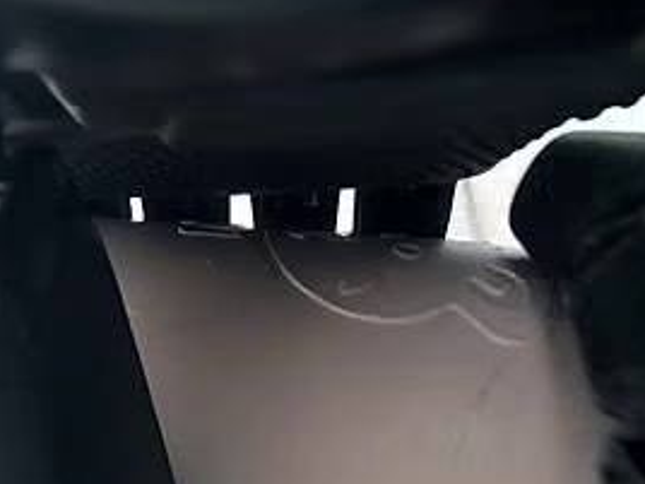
Quick one: how much further out is the point at (256, 477) than the point at (34, 58) in m? Just the number.
Answer:
0.026
Determine whether the point at (181, 461) is positioned at a distance of less than 0.1 metres from the camera. (Y/N)
Answer:
Y
How far into the scene is the point at (330, 278), counting from the camera in m? Just the number.
Answer:
0.088
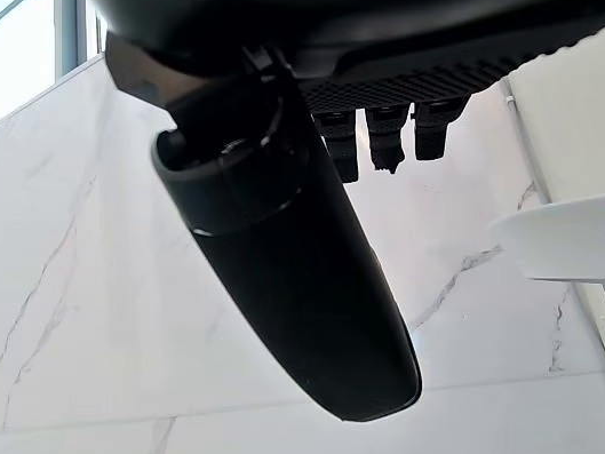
Quick one: how much further out is the point at (280, 401) than the point at (468, 335) in m? Just the number.
Answer:
0.076
Determine whether the point at (24, 436) is positioned at a distance of less than 2 metres from the camera. (Y/N)
Answer:
Y
How far into the scene is the point at (418, 167), counting from the camera in m? Just the number.
Answer:
0.520
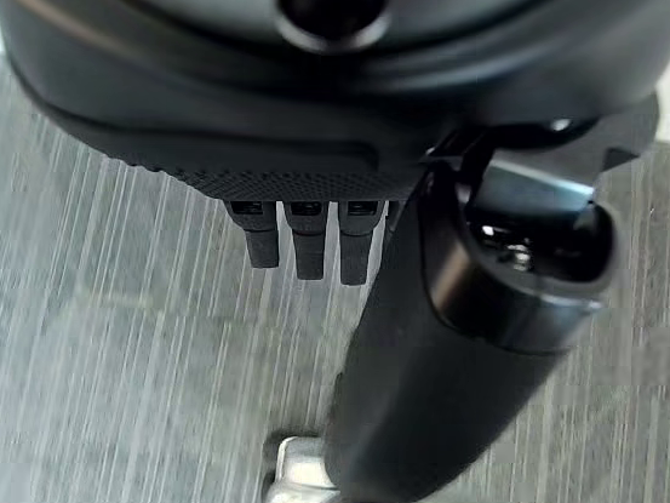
Quick one: how much further out is the point at (21, 175) than the point at (388, 475) in m? Just the number.
Answer:
0.515
Determine whether the point at (407, 302) is positioned at a distance of less than 0.1 metres from the camera. (Y/N)
Answer:
Y
How far into the scene is the point at (282, 164), counting from the camera in m? Just the number.
Answer:
0.069
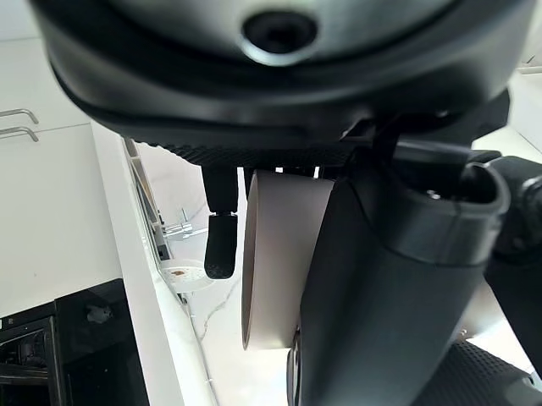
Quick one: how much further out is the point at (52, 169) than the point at (509, 303) in m? Just the number.
Answer:
0.374
Determine whether the point at (91, 306) is positioned at a distance of less than 0.3 metres from the camera. (Y/N)
Answer:
N
How far into the scene is the point at (222, 189), counting from the camera in m? Just the number.
Answer:
0.139
